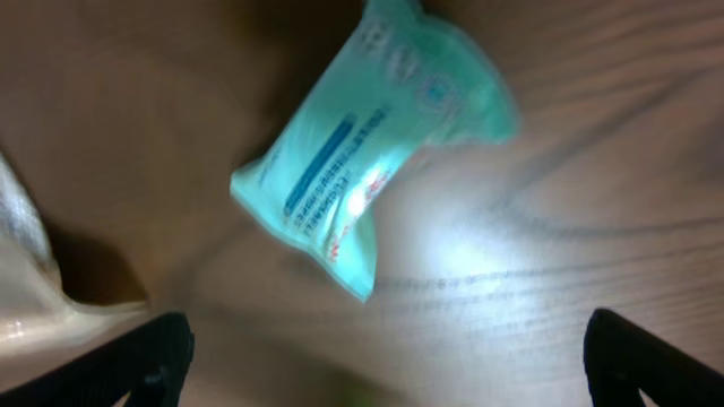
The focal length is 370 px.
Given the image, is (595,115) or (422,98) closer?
(422,98)

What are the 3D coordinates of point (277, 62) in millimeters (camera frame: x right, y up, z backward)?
(-42, 68, -175)

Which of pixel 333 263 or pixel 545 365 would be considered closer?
pixel 333 263

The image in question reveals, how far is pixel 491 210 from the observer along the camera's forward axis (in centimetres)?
19.0

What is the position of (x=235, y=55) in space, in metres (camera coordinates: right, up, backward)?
(-0.062, 0.071, -0.176)

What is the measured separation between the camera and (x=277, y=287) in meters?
0.22

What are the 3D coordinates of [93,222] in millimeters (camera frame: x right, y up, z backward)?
(-160, -11, -214)

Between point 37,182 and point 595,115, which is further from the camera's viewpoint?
point 37,182

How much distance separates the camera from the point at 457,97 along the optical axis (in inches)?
5.15

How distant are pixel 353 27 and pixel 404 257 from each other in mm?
119

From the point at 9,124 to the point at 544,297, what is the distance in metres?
0.31

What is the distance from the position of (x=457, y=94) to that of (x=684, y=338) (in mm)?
200

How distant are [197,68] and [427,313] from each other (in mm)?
180

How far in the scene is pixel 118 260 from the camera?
222 mm

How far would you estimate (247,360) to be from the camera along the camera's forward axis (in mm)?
238

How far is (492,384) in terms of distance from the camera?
22.7 cm

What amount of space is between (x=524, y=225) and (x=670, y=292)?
0.293ft

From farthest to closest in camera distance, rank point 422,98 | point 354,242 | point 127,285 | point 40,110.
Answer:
point 127,285, point 40,110, point 354,242, point 422,98

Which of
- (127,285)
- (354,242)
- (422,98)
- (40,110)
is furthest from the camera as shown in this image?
(127,285)

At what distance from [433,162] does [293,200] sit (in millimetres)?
74

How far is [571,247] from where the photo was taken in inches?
7.57

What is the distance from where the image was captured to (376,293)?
0.698 ft

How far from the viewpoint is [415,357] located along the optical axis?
0.23m
